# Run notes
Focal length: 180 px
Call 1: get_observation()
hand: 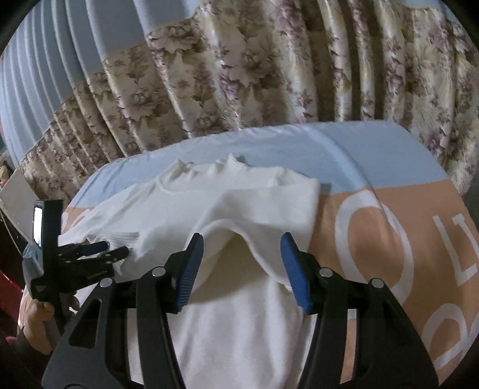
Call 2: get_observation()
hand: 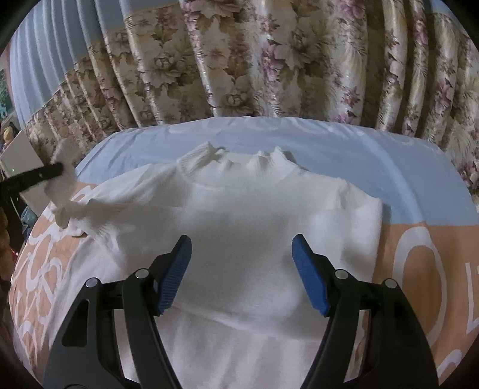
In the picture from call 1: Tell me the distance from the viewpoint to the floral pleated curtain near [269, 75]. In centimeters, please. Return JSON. {"value_cm": 53.2}
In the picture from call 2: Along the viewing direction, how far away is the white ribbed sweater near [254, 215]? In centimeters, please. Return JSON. {"value_cm": 20.4}
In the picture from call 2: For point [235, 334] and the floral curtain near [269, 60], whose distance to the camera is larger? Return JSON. {"value": "floral curtain near [269, 60]"}
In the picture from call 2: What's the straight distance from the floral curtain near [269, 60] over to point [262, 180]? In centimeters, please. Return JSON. {"value_cm": 35.3}
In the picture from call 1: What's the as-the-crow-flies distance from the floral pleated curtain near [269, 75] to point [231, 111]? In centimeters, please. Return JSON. {"value_cm": 18.5}
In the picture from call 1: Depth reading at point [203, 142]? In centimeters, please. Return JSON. {"value_cm": 45.1}
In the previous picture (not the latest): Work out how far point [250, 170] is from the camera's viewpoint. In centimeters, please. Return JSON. {"value_cm": 30.3}
